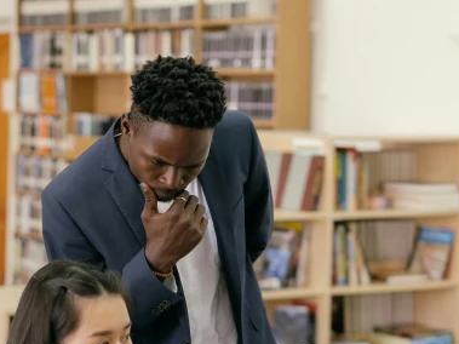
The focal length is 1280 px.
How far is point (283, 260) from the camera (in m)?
5.85
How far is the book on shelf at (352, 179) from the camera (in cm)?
587.9
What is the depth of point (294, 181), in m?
5.85
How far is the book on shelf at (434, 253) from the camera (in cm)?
618.0
